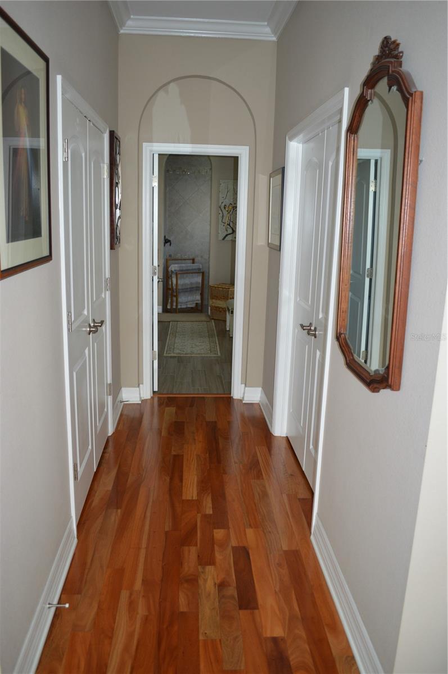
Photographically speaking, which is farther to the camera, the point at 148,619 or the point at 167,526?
the point at 167,526

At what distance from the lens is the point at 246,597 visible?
231 cm

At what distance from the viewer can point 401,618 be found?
1.65m

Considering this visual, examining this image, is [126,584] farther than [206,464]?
No

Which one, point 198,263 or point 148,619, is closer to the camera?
point 148,619

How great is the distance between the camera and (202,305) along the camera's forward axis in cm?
880

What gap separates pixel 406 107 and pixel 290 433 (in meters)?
2.64

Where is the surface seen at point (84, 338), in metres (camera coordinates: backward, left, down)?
(-2.95, 0.77, 0.01)

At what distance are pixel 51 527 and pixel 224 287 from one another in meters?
6.03

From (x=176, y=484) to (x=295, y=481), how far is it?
2.44 feet

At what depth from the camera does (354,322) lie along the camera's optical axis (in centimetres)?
214

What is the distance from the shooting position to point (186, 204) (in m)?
8.70

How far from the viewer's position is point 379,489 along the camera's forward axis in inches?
73.7

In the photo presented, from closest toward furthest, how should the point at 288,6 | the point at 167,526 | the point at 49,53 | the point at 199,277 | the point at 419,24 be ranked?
1. the point at 419,24
2. the point at 49,53
3. the point at 167,526
4. the point at 288,6
5. the point at 199,277

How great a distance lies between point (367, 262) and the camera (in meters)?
2.00

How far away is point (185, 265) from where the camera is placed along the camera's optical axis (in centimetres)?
843

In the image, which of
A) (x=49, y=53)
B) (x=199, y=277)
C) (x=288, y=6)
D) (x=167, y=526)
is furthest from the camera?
(x=199, y=277)

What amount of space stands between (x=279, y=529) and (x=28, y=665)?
1382 mm

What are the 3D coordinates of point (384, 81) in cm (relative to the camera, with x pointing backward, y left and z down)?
(-182, -55, -87)

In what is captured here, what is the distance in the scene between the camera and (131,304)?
4508 millimetres

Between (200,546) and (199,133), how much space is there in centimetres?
317

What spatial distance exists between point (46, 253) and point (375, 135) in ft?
4.30

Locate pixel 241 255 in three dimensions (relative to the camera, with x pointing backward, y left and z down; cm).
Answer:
(-455, -15, -70)
